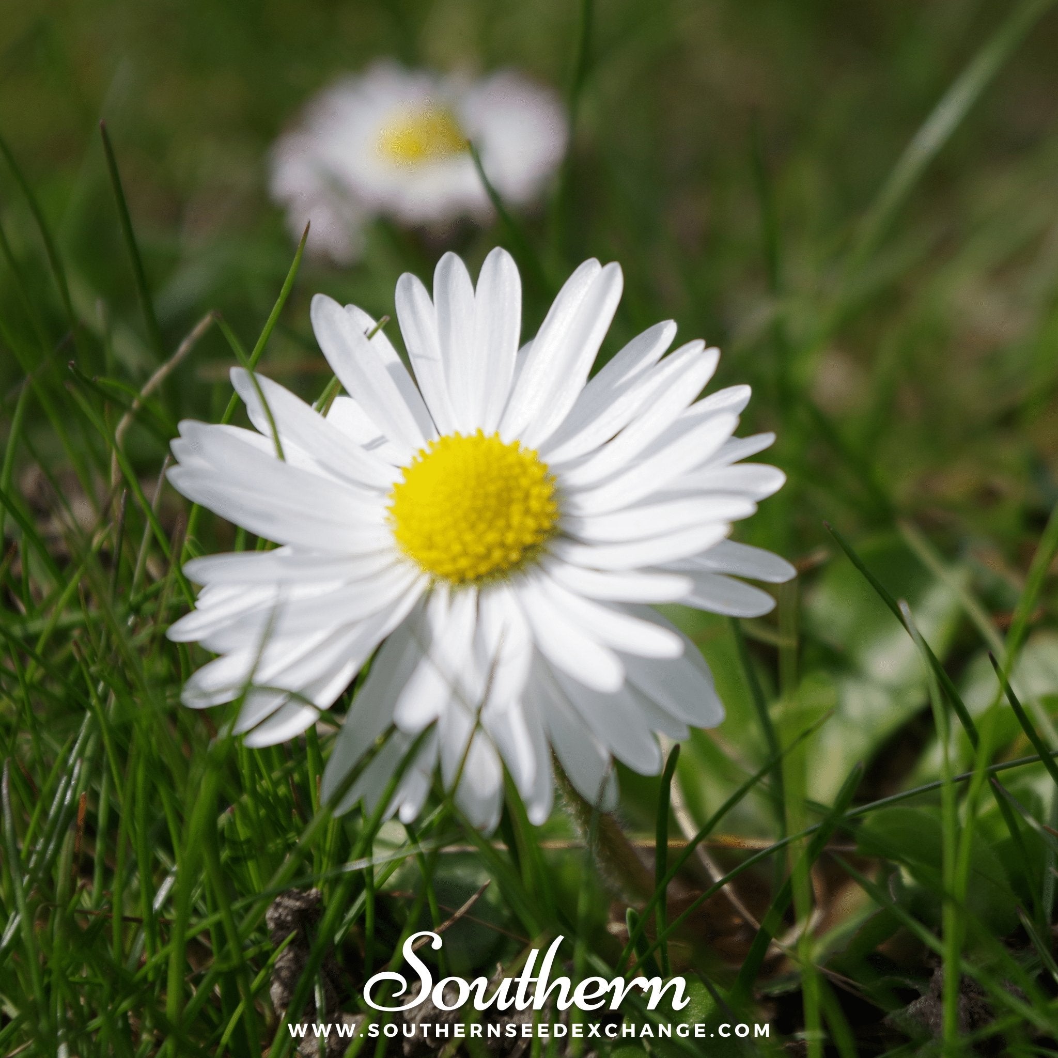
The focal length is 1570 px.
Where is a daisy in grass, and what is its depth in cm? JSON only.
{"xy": [478, 542], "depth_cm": 6.0}
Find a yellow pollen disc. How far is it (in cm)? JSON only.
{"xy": [472, 506], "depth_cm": 6.0}
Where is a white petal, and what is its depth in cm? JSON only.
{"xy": [317, 610], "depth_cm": 5.7}
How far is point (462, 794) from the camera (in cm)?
5.6
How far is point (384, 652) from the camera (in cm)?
5.8
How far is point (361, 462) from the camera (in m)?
0.064
